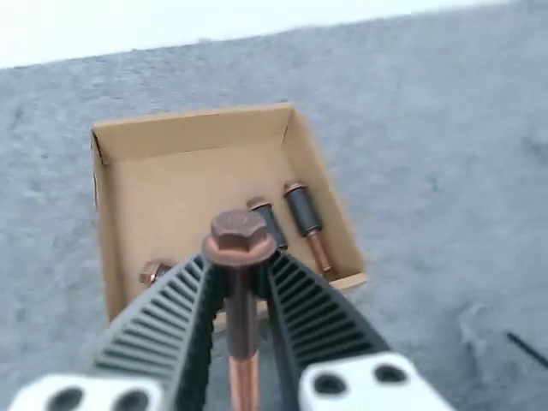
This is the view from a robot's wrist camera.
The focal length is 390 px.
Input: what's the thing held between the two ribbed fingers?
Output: a hex-head bolt
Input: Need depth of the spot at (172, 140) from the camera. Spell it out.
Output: thirty centimetres
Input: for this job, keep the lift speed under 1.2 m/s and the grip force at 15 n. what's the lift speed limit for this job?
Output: the lift speed has to stay under 1.2 m/s.
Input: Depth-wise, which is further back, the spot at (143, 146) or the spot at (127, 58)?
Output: the spot at (127, 58)
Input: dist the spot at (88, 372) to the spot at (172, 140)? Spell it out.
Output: twenty-four centimetres
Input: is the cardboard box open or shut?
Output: open
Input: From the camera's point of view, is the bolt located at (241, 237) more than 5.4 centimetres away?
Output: yes
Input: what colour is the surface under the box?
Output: grey
